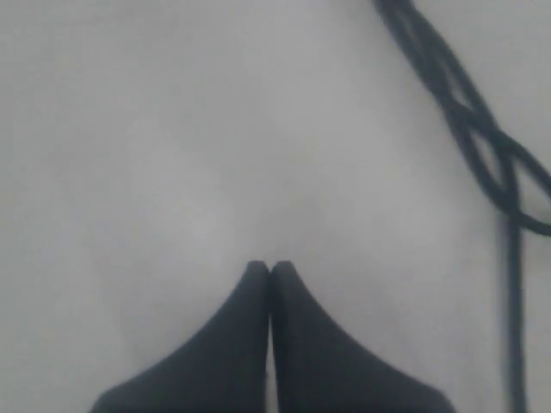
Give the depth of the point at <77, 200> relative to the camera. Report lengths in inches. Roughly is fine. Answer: Around 9in.
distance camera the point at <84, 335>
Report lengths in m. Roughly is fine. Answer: Somewhere near 0.22m.
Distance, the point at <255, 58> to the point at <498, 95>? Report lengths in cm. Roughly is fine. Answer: 14cm or so.
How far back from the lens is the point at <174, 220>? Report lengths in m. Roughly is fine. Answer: The camera is 0.24m from the point at <174, 220>.
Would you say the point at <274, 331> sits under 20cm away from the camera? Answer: Yes.
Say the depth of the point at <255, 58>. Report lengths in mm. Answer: 255mm from the camera.
